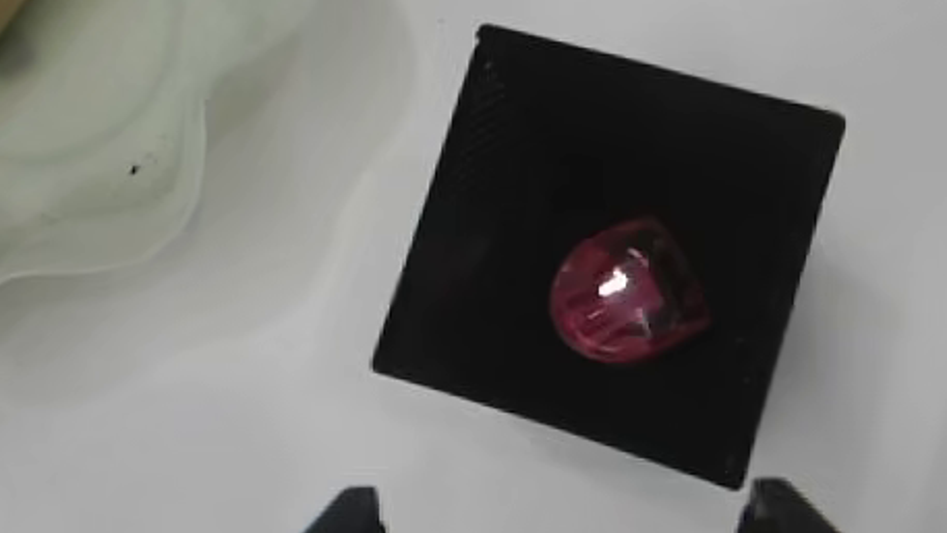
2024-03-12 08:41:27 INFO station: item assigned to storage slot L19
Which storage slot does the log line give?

The log line gives storage slot L19.

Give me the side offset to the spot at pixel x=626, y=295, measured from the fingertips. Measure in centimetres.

right: 2.0 cm

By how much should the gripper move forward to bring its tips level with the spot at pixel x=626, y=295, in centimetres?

approx. 12.0 cm

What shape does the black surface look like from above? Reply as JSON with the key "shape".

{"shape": "square"}

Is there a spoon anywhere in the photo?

No, there is no spoon in view.

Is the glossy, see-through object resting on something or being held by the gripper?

Resting on something

